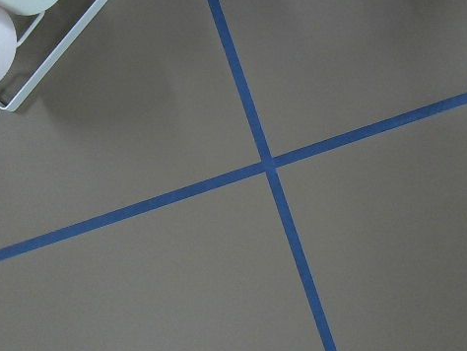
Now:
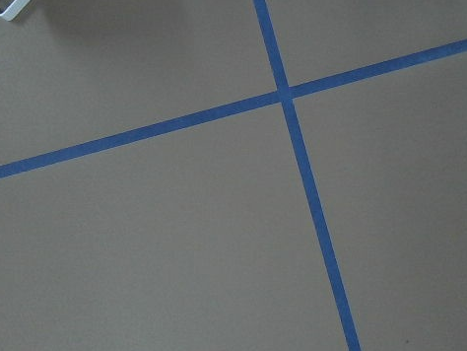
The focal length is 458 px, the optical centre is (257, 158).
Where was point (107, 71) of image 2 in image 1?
[104, 153]
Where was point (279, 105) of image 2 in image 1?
[263, 174]
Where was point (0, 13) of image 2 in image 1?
[4, 106]
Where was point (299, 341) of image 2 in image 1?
out of view
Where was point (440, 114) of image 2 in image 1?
[415, 175]
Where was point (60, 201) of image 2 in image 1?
[65, 276]
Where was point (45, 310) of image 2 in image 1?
out of view
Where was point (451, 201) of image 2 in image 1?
[432, 256]
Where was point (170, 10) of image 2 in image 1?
[159, 93]
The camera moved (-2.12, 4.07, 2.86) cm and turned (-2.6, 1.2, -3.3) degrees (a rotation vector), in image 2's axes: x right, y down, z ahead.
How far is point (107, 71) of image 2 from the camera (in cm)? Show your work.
Same point in image 1: (104, 153)
Lens distortion: small
Corrected for the turn = (104, 153) rotated by (2.6, -1.2, 3.3) degrees = (94, 123)
Shift in y = 123 - 71 = 52 px
Pixels from centre = 123 - 158 = -35 px
Depth = (focal length * move down - pixels from centre * move ahead) / shift = (458 * 4.07 - (-35) * 2.86) / 52 = (1864.06 - (-100.1)) / 52 = 1964.16 / 52 = 37.8 cm
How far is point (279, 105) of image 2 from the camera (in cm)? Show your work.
Same point in image 1: (263, 174)
Lens distortion: small
Corrected for the turn = (263, 174) rotated by (2.6, -1.2, 3.3) degrees = (253, 153)
Shift in y = 153 - 105 = 48 px
Pixels from centre = 153 - 158 = -5 px
Depth = (focal length * move down - pixels from centre * move ahead) / shift = (458 * 4.07 - (-5) * 2.86) / 48 = (1864.06 - (-14.3)) / 48 = 1878.36 / 48 = 39.1 cm
